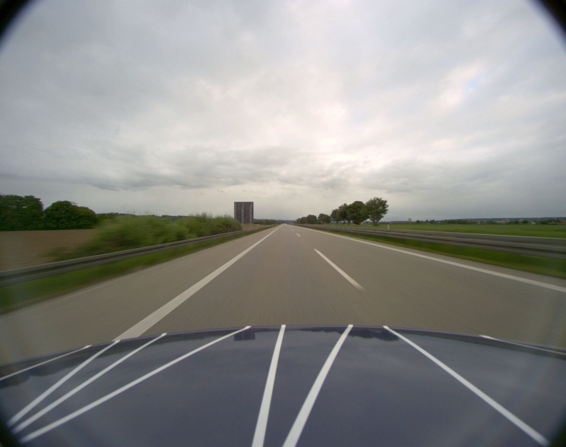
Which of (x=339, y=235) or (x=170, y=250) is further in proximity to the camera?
(x=339, y=235)

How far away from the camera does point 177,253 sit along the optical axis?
35.7 ft

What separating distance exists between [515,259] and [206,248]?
14.8 meters

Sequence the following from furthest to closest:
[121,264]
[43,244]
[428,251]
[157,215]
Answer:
[43,244]
[157,215]
[428,251]
[121,264]

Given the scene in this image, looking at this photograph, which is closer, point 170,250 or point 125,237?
point 170,250

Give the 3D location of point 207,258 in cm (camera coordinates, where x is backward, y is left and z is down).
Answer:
(-985, 382, 165)

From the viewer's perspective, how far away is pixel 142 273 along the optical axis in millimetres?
7220

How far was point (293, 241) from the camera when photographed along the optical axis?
17546 millimetres

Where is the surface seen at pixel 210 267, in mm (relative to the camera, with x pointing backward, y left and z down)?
(-7761, 2868, 1649)

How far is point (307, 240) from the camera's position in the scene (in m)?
17.6

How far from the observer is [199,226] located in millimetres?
21829

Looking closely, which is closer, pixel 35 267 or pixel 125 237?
pixel 125 237

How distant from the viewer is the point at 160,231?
47.6ft

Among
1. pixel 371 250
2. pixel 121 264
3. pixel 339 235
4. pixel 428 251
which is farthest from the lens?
pixel 339 235

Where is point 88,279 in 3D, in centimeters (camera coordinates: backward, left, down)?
(-567, 557, 154)

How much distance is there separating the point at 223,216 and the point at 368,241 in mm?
23975

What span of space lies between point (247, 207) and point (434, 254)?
1583 inches

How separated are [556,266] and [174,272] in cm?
1180

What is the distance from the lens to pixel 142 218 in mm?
15392

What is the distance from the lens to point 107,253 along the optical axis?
1042 centimetres

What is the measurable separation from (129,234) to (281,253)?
9.94m

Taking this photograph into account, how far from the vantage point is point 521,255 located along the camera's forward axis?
5934 mm

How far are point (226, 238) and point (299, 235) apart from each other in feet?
28.3
